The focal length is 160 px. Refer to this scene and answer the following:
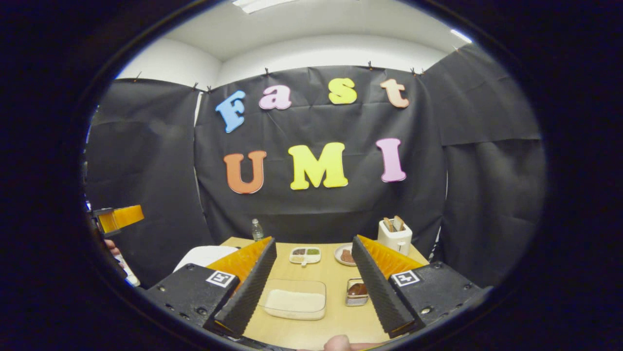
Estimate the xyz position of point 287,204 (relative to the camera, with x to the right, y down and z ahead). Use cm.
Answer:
(-15.9, 18.2, 95.4)

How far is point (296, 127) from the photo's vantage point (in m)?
0.967

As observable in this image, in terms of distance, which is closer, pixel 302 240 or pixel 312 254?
pixel 312 254

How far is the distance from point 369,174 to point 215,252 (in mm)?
933

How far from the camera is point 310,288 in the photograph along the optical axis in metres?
0.458

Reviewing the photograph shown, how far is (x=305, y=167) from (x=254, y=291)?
0.910m

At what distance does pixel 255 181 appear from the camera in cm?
96.3

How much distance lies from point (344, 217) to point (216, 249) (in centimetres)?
73.0

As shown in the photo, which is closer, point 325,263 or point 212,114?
point 325,263

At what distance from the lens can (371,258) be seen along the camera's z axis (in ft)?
0.318

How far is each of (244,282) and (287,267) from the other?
2.236 ft

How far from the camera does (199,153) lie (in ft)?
2.877

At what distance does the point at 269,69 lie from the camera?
101.6 centimetres

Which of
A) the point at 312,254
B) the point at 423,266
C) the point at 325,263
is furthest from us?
the point at 312,254

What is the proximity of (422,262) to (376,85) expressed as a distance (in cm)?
133.2

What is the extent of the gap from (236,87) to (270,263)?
133.8 centimetres

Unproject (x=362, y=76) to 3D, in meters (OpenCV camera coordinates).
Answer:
(0.394, -0.918, 0.943)

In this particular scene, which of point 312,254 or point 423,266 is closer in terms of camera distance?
point 423,266

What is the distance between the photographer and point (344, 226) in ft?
3.013

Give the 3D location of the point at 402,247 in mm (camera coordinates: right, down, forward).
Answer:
(385, 334, 532)

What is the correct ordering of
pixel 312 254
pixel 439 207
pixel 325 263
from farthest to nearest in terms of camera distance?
pixel 439 207 > pixel 312 254 > pixel 325 263

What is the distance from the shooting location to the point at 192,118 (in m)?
0.838

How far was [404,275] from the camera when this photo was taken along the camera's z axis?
0.062m
